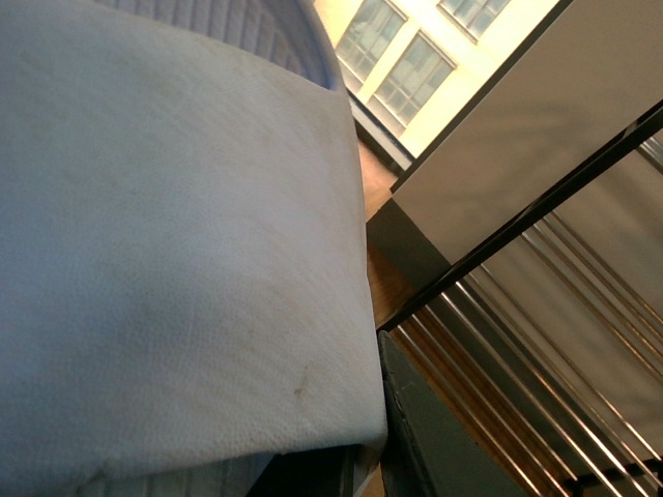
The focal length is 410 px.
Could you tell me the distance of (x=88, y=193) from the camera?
0.201ft

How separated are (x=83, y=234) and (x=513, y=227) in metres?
0.59

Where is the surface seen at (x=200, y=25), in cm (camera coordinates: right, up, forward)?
(-3.2, 5.5, 9.8)

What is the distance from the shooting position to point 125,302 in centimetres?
5.9

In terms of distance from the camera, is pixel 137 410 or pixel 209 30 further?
pixel 209 30

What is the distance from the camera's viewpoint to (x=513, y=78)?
51.8cm

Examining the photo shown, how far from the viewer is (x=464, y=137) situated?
0.59 metres

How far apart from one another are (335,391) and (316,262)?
2.2cm

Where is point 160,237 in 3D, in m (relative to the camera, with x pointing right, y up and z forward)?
(-0.026, 0.002, 0.061)

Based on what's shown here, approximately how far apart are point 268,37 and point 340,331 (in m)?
0.08

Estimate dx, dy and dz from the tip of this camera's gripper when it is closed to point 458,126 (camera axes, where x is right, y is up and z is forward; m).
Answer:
(0.175, 0.206, 0.494)

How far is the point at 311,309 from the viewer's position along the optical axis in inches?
2.72

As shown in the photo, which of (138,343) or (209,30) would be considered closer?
(138,343)

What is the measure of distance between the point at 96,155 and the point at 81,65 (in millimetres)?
16

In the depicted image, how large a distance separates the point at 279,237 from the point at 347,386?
28 mm

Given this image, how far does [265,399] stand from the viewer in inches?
2.43

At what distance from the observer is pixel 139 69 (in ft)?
0.22

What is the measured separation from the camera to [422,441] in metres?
0.06

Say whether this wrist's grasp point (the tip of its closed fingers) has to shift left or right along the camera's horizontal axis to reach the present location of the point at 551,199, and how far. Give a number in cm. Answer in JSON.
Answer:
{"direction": "right", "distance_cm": 27.5}

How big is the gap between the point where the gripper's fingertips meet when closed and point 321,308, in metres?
0.03

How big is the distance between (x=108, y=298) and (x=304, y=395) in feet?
0.11

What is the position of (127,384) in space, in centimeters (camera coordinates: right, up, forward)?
(-2.8, -1.8, 5.7)

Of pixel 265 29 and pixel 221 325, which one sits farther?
pixel 265 29

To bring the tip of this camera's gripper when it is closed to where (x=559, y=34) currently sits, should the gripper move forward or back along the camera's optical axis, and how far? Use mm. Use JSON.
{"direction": "forward", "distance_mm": 369}

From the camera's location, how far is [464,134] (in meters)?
0.59
